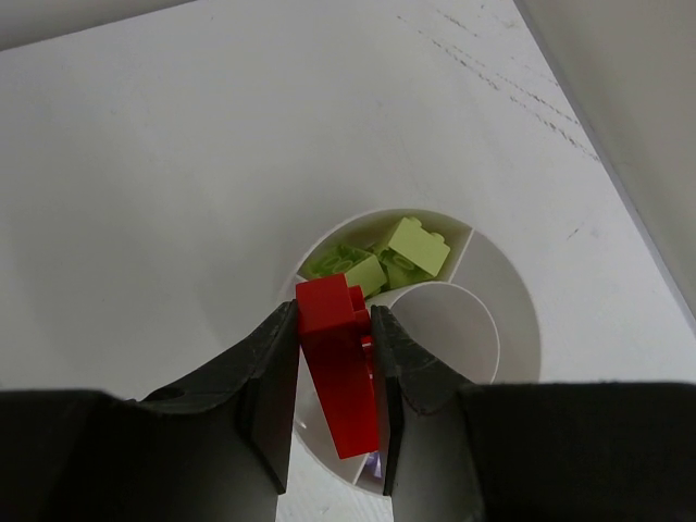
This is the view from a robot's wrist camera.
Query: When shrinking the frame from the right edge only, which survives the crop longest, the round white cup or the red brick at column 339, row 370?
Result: The red brick.
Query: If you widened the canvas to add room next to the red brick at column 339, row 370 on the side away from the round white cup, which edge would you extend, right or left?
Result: Left.
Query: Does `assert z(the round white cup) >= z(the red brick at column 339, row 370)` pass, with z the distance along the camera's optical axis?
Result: Yes.
